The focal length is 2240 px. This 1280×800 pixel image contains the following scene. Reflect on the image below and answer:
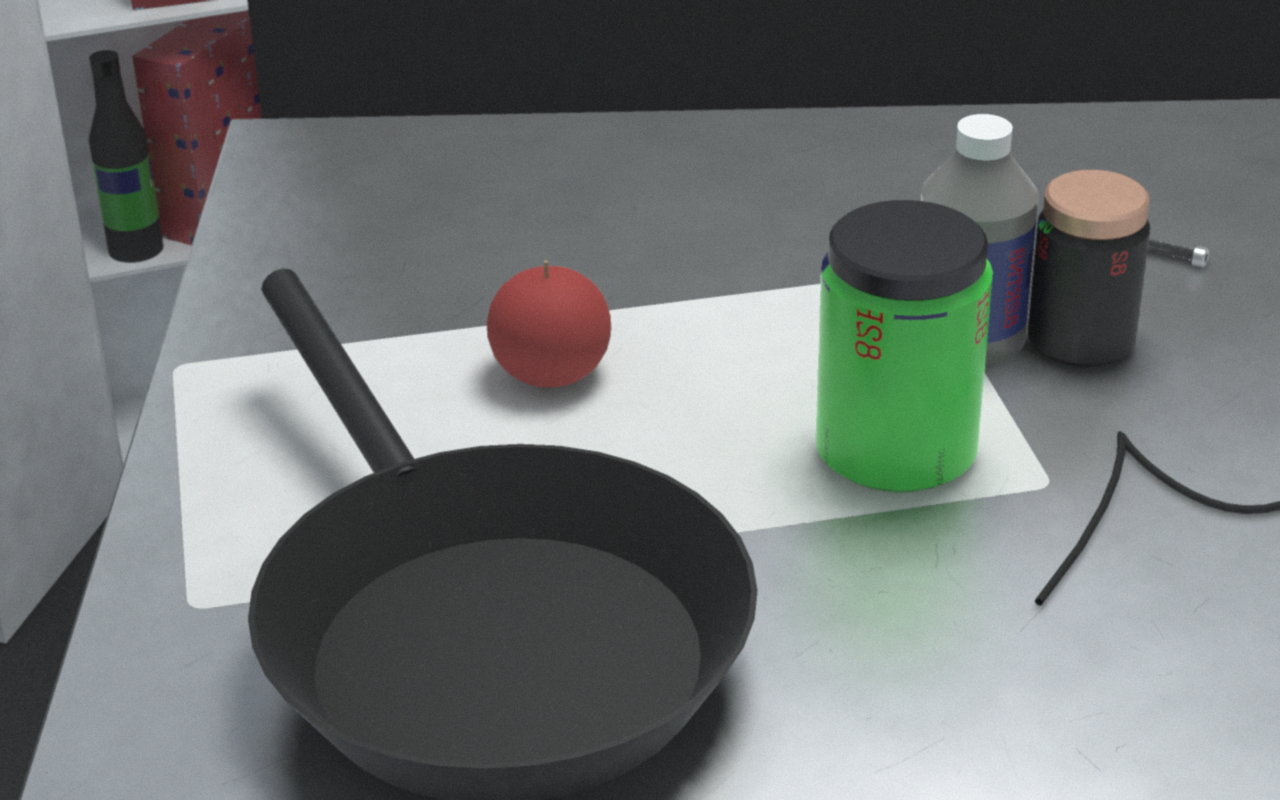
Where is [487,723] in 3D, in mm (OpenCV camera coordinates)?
(-71, 151, 1041)

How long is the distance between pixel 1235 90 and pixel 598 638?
0.89m

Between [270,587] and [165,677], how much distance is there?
0.07 m

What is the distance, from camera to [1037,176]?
147.5 centimetres

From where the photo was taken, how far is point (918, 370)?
1139 millimetres

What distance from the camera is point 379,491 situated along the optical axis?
3.725ft

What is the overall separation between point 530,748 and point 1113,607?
0.30 m

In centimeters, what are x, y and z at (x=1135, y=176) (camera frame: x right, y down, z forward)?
(32.6, -14.7, 147.2)

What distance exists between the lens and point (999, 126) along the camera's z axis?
4.065ft

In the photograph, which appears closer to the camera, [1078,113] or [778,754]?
[778,754]

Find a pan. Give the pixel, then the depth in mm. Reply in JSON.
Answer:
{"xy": [493, 603], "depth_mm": 1113}

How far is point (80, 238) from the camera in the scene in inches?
93.15

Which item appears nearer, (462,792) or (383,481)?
(462,792)

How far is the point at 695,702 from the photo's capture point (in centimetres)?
99.0

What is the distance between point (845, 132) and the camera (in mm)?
1531

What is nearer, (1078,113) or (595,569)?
(595,569)

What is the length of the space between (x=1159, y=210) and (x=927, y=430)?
14.05 inches

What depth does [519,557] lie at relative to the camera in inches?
45.02
